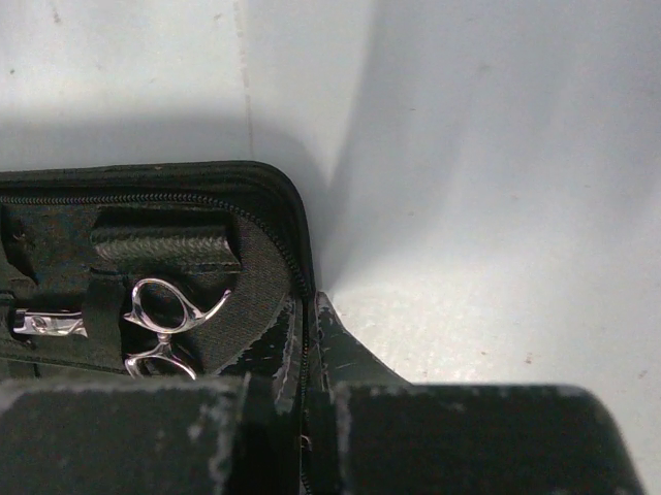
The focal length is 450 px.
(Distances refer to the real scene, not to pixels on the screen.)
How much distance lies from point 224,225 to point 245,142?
0.089 feet

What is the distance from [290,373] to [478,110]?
0.08m

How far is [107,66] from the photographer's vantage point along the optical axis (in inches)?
5.54

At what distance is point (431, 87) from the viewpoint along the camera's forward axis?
0.12 metres

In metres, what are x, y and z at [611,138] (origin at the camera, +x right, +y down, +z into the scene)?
(0.070, -0.027, 0.113)

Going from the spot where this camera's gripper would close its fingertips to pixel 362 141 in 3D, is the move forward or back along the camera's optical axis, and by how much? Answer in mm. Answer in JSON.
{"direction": "back", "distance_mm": 20}

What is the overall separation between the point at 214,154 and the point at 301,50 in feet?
0.14

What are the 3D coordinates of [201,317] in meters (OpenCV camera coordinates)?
(-0.047, 0.025, 0.159)

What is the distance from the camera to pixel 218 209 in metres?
0.14

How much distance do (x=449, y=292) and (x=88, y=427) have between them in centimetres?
12.2

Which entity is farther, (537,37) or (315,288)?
(315,288)

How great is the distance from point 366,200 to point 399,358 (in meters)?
0.06

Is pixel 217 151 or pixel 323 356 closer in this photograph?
pixel 323 356

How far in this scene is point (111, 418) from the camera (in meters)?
0.03

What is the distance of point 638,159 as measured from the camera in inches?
4.46

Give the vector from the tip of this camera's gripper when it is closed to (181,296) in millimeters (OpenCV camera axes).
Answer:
(-45, 0, 6)

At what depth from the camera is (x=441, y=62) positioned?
0.12 m

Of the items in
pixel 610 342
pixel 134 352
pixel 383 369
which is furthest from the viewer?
pixel 134 352

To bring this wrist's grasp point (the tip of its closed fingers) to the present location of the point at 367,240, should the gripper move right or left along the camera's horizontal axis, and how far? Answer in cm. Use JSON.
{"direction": "right", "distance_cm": 1.9}

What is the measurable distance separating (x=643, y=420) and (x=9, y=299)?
24.1 centimetres

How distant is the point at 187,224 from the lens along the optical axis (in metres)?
0.14

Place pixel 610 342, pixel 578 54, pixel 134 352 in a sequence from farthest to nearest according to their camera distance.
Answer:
pixel 134 352 → pixel 610 342 → pixel 578 54

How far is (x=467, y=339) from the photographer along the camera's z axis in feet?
0.48

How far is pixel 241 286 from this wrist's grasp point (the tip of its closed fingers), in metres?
0.02

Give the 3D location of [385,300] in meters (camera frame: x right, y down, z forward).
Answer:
(0.018, 0.018, 0.148)

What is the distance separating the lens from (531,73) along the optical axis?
112mm

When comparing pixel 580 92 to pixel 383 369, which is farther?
pixel 580 92
